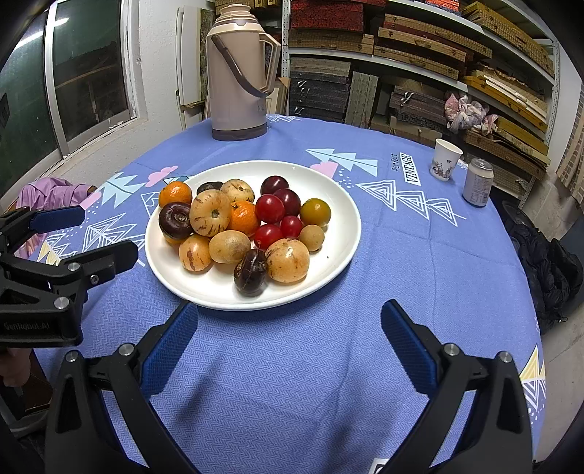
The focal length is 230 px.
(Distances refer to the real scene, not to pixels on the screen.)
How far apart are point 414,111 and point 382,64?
344 millimetres

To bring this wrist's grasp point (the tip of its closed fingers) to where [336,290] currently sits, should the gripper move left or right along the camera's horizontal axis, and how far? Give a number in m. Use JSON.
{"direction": "right", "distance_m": 0.048}

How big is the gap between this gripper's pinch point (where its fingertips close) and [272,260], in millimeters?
76

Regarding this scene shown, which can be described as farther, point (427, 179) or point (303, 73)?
point (303, 73)

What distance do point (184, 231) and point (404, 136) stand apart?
140.5 cm

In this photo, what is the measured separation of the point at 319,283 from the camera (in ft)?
0.602

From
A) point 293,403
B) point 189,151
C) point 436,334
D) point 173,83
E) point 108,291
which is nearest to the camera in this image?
point 293,403

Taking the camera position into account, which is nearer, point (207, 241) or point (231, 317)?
point (231, 317)

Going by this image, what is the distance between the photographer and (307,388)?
152 mm

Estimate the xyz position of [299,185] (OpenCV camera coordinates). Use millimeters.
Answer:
(16, -83, 331)

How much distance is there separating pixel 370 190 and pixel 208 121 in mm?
600

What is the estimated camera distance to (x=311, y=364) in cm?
16.7

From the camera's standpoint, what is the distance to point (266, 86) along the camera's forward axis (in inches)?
18.23

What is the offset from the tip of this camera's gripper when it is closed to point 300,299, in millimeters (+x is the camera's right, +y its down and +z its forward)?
(11, 22, 84)

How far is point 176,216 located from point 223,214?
0.051 meters

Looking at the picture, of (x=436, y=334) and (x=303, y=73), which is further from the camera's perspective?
(x=303, y=73)

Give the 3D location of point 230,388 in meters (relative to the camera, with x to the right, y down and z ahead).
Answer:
(-0.047, 0.121, 0.149)

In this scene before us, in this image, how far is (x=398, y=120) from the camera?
111.2 centimetres

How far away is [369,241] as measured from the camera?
10.77 inches

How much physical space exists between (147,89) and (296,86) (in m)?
0.988

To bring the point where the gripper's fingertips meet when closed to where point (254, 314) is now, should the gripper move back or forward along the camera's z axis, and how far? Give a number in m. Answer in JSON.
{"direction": "forward", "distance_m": 0.072}

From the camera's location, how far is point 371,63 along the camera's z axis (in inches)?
38.96

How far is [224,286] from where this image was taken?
21.2 centimetres

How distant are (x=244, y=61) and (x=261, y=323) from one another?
0.536 m

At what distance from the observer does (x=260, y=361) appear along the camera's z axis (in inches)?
6.64

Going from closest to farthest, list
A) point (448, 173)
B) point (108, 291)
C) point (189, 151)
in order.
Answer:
point (108, 291) → point (448, 173) → point (189, 151)

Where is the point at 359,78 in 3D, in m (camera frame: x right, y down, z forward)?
(0.438, -0.995, 1.063)
